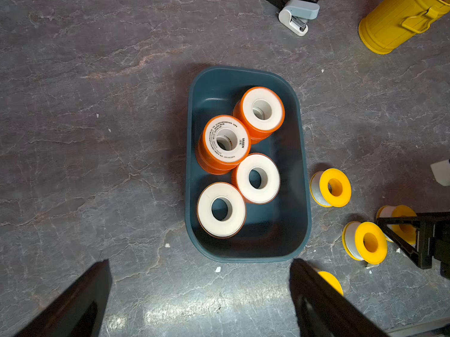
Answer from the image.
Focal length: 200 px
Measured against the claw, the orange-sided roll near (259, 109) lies right.
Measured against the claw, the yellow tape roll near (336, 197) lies right.
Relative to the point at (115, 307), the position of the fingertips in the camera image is higher.
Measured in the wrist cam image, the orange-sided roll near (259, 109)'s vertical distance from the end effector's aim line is 4 millimetres up.
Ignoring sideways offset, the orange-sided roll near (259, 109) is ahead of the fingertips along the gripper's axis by 251 millimetres.
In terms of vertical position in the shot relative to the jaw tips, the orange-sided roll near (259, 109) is further up.
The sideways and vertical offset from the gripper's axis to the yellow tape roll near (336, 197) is 219 millimetres right and 114 millimetres down.
